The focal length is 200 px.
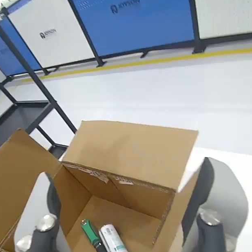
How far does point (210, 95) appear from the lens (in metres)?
1.722

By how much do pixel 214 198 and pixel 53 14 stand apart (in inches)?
129.17

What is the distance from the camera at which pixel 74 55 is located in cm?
322.9

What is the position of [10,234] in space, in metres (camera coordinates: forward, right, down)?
(0.377, -0.241, 0.224)

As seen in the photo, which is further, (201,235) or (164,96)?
(164,96)

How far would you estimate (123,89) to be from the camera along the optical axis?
7.789 ft

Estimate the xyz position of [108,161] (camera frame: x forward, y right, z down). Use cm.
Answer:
(39.8, -3.9, 7.7)

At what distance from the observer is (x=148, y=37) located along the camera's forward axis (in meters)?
2.535

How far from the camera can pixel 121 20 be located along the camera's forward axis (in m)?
2.520

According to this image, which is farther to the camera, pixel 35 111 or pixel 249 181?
pixel 35 111

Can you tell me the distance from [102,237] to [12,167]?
0.803ft

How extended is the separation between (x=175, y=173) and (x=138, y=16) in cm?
245.8

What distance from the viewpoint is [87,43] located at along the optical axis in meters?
2.953

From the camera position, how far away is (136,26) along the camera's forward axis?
249.7 cm

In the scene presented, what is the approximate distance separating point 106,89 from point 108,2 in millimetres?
962

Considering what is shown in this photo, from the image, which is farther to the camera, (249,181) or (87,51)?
(87,51)

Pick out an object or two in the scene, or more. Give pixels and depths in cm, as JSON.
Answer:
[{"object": "wrench", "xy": [90, 232], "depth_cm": 43.2}, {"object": "box", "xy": [105, 189], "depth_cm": 45.7}, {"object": "bottle", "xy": [114, 243], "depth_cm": 38.2}]

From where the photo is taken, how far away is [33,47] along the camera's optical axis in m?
3.449
